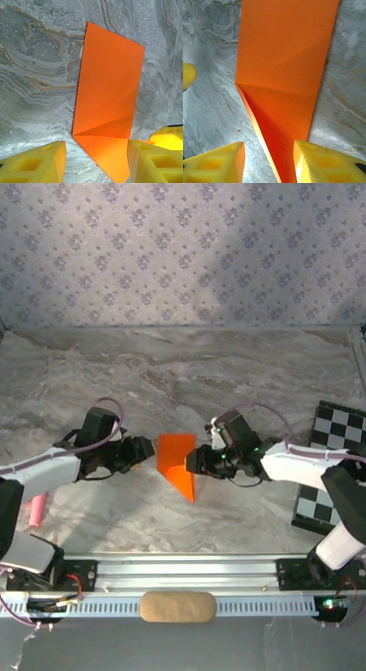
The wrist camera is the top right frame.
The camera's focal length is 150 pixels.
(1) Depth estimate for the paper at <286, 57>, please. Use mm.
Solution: approximately 123 mm
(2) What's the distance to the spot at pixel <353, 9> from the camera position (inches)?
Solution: approximately 3.5 in
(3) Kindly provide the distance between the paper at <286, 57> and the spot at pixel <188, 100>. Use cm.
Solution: approximately 23.3 cm
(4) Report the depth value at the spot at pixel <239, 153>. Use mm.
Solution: approximately 79 mm
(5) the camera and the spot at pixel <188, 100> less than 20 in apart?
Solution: yes
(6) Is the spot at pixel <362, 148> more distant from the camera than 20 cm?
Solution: no
